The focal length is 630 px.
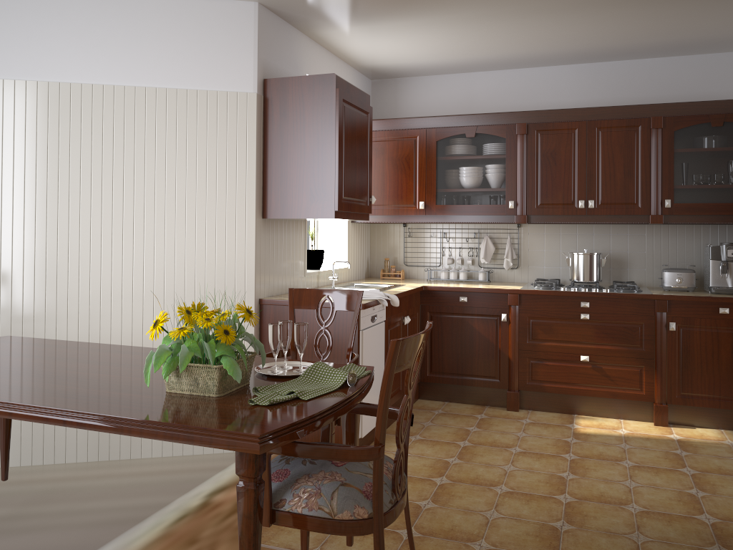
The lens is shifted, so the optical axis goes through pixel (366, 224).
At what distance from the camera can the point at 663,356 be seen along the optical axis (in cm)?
392

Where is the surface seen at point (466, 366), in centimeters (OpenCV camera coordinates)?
(69, 98, 436)

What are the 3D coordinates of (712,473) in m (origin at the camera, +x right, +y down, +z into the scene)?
(1.72, 1.24, 3.14)

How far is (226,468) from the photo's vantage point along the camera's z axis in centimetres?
318

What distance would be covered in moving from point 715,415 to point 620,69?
2424 millimetres

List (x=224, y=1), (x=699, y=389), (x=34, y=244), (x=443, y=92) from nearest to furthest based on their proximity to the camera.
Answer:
(x=34, y=244), (x=224, y=1), (x=699, y=389), (x=443, y=92)

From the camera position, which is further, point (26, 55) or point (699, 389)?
point (699, 389)

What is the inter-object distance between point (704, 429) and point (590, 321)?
901 mm

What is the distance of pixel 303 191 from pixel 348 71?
1659mm

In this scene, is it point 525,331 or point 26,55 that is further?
point 525,331

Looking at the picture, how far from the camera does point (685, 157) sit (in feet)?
13.2

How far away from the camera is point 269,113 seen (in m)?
3.52

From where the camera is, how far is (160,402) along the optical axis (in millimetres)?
1576

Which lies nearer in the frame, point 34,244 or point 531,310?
point 34,244

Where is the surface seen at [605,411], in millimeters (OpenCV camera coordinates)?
(1542, 1204, 4075)

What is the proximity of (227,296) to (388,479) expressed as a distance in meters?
1.99

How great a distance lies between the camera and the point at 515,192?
438cm

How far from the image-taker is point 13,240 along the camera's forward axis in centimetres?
319

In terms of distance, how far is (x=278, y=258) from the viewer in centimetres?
371

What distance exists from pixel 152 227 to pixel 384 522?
227cm

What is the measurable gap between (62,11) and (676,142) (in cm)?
368

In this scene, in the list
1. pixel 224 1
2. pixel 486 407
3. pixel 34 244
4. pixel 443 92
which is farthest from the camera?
pixel 443 92

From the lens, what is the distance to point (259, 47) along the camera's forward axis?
138 inches
